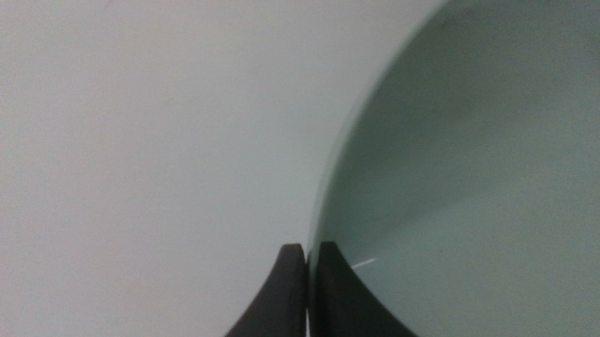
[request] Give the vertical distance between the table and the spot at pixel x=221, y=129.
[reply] 0.0 in.
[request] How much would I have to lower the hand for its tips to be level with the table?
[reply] 5.4 in.
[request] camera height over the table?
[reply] 10.1 in.
